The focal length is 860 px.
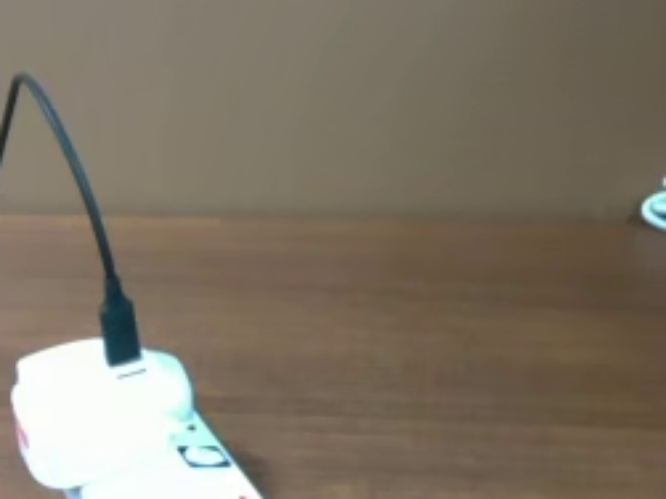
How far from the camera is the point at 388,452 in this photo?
40.3 cm

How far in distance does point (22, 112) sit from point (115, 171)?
7.6 cm

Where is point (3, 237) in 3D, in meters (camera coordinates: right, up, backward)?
(-0.229, 0.008, -0.588)

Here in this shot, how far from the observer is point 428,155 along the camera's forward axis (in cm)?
64.1

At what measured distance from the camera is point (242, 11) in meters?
0.582

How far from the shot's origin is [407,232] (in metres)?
0.627

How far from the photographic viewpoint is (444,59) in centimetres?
61.0

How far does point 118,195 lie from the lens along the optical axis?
0.634m

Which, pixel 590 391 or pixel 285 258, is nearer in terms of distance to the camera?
pixel 590 391

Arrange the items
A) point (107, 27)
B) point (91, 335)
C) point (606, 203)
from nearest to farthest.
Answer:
point (91, 335), point (107, 27), point (606, 203)

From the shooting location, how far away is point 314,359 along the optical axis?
1.543ft

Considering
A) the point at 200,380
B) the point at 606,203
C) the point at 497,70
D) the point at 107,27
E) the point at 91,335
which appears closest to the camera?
the point at 200,380

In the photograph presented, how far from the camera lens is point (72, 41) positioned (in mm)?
581

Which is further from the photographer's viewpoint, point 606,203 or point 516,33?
point 606,203

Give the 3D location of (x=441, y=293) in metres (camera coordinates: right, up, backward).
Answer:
(0.068, -0.028, -0.549)

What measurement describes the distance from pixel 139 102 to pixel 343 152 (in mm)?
151

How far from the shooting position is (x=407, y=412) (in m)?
0.432

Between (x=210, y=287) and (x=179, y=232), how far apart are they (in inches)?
3.38

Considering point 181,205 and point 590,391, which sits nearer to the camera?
point 590,391

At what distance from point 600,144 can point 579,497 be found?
1.107ft

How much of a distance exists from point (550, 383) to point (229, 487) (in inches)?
7.78

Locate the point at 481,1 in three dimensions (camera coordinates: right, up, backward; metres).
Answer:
(0.101, 0.170, -0.594)

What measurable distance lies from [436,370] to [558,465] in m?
0.090
